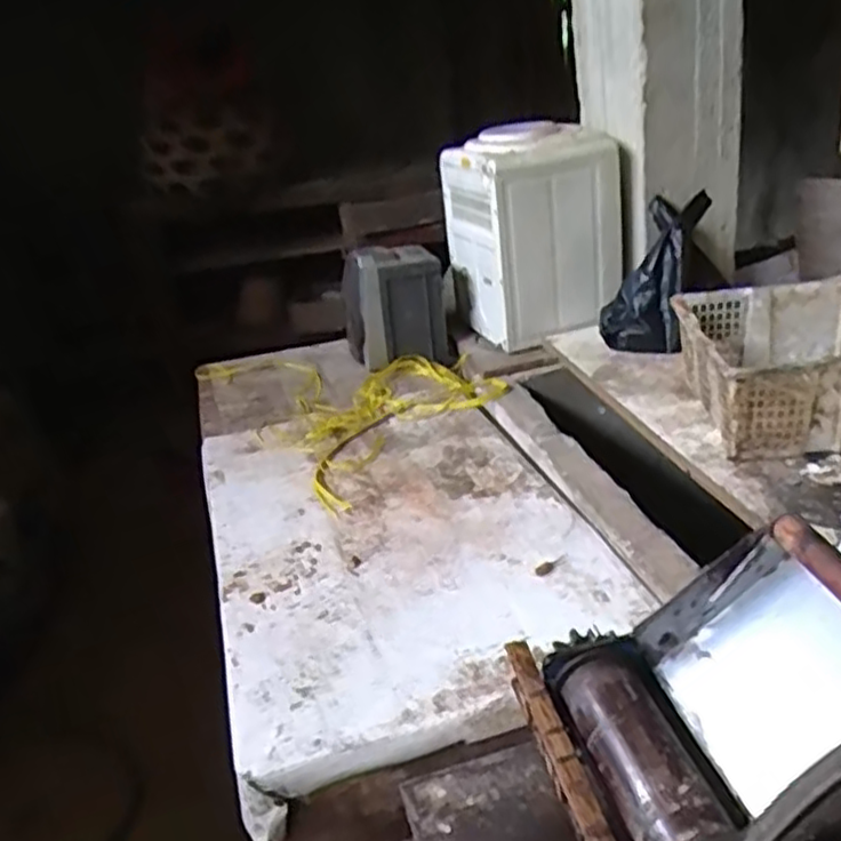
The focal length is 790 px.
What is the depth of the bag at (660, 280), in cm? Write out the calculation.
Endpoints: (666, 199), (634, 353)
Real size ≈ 32.0 cm
Size in the image = sqrt((666 - 634)^2 + (353 - 199)^2) = 157 px
Distance from the camera = focal length * real size / size in the image = 790 * 32.0 / 157 = 161.0 cm
